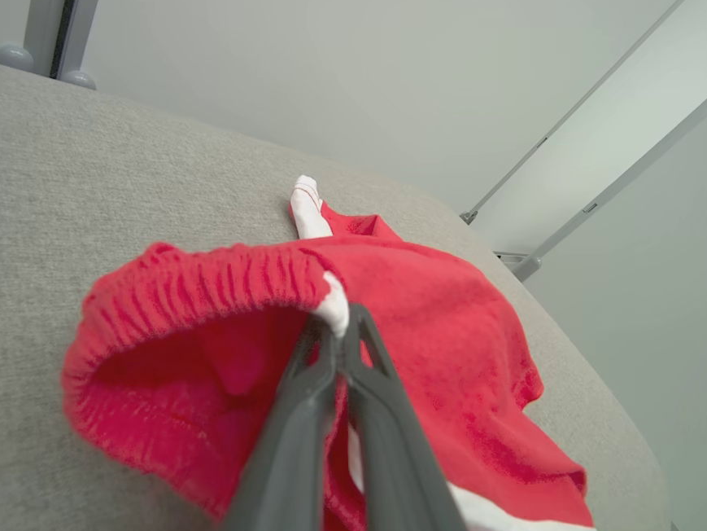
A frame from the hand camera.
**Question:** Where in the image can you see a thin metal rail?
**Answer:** column 559, row 125

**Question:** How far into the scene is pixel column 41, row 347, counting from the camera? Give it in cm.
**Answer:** The distance between the lens and pixel column 41, row 347 is 12.7 cm.

